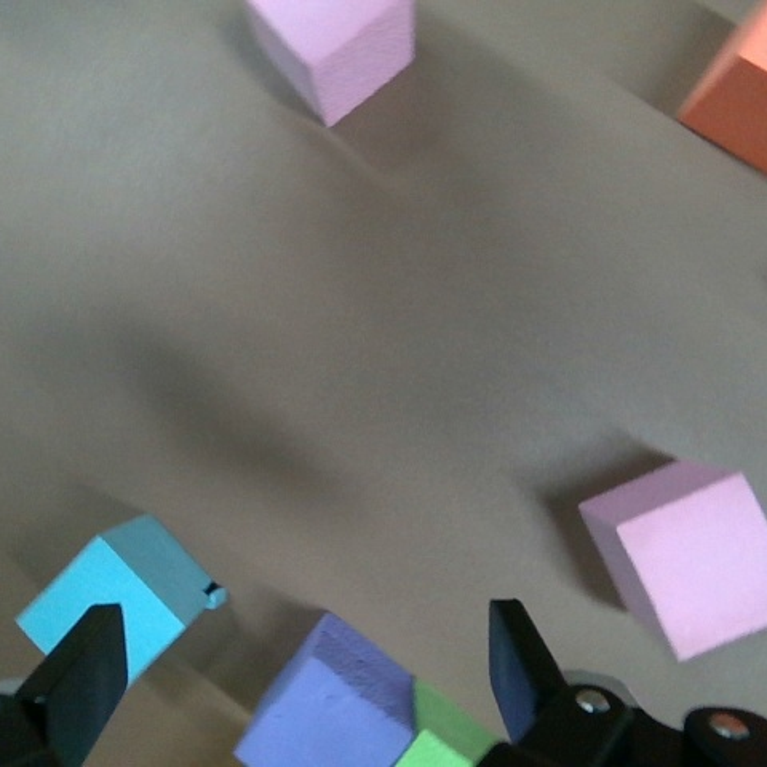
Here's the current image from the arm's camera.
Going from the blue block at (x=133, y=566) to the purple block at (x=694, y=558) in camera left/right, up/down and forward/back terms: 25cm to the right, 1cm up and 3cm back.
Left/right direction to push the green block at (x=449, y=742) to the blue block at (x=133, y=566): left.
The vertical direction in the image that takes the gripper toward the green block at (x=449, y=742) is down.
